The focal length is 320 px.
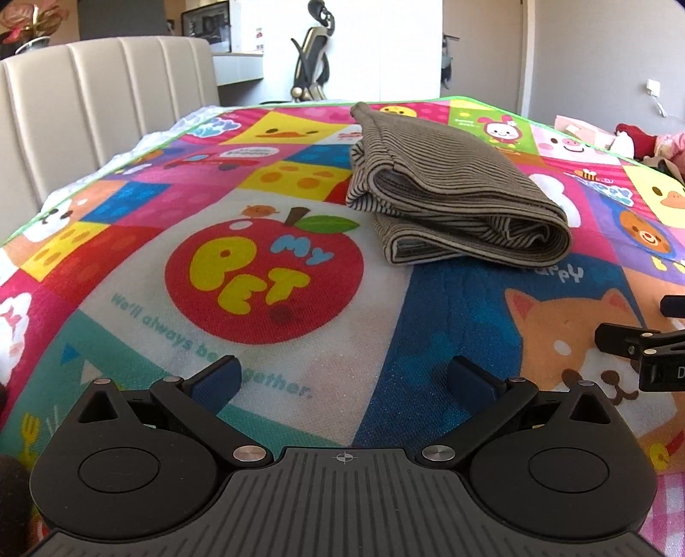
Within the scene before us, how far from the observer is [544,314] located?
17.1 cm

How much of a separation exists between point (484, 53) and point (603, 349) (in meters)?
2.75

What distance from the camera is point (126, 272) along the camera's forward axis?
7.54 inches

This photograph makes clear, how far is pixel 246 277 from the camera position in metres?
0.19

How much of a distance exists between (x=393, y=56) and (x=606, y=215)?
1899 millimetres

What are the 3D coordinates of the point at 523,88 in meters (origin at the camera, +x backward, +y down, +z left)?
(-2.024, -1.647, -1.521)

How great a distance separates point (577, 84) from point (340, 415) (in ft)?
7.99

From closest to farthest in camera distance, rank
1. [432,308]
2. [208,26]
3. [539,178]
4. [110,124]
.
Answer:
[432,308]
[539,178]
[110,124]
[208,26]

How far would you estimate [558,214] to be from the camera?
19.1 centimetres

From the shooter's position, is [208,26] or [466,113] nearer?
[466,113]

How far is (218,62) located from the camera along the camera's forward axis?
1.14 m

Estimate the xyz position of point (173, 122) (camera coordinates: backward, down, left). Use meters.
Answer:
(-0.777, -0.484, 0.515)

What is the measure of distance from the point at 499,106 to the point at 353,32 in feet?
4.62

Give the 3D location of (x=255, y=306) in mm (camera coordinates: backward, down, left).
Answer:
(-172, 13, 49)

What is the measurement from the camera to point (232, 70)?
132.0 cm

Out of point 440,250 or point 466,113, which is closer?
point 440,250

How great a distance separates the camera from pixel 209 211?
263mm

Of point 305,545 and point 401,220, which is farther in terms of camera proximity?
point 401,220

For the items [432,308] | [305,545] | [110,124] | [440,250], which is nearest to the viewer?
[305,545]

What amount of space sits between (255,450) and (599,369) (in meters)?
0.18

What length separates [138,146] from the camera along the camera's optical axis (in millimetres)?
620

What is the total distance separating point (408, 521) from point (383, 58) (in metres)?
2.16

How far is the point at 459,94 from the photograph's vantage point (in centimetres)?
211.5
